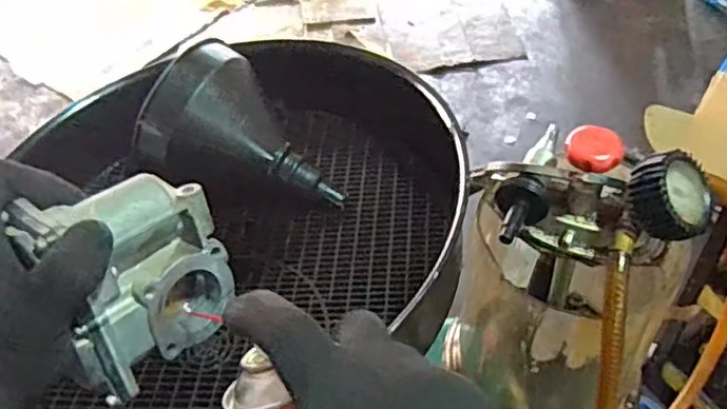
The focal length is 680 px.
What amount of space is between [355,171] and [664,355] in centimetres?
122.5

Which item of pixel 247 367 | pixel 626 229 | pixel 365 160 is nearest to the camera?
pixel 247 367

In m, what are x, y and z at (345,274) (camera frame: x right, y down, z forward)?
(-0.015, 0.061, 0.586)

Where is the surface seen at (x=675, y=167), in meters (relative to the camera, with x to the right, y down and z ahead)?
(0.258, -0.031, 0.560)

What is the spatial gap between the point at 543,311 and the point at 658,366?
3.827ft

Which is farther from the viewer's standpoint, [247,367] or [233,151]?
[233,151]

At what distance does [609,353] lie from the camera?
1.874 feet

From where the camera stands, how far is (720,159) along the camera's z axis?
6.948ft

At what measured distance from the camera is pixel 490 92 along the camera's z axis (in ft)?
8.991

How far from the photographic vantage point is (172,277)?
408 mm

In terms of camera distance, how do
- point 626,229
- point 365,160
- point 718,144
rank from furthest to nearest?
1. point 718,144
2. point 365,160
3. point 626,229

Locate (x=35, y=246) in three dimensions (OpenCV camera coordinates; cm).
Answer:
(-17.0, 2.2, 35.4)

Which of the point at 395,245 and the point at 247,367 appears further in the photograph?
the point at 395,245

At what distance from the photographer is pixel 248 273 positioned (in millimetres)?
608

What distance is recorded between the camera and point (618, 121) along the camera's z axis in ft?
8.174

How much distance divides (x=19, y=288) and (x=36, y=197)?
6.2cm

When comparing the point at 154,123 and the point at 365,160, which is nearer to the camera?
the point at 154,123

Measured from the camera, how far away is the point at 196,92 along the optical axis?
58.5 centimetres

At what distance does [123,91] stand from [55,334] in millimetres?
402

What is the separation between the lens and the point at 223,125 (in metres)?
0.597

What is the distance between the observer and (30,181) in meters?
0.386

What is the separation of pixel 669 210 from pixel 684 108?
210.7 centimetres

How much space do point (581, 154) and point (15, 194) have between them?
0.419m
